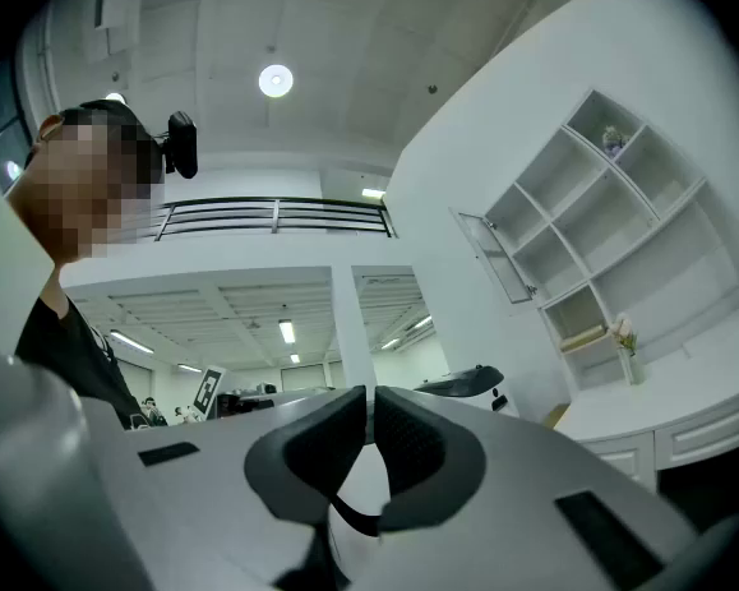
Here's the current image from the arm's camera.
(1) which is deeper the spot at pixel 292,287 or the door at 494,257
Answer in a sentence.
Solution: When the spot at pixel 292,287 and the door at 494,257 are compared by camera distance, the farther is the spot at pixel 292,287.
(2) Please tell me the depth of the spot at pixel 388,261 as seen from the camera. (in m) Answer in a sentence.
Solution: Relative to the camera, the spot at pixel 388,261 sits at a depth of 2.25 m.
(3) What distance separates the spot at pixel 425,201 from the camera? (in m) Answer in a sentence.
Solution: The estimated depth of the spot at pixel 425,201 from the camera is 1.96 m.
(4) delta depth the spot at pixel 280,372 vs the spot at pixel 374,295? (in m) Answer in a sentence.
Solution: The camera's distance to the spot at pixel 280,372 is greater than its distance to the spot at pixel 374,295 by 2.87 m.
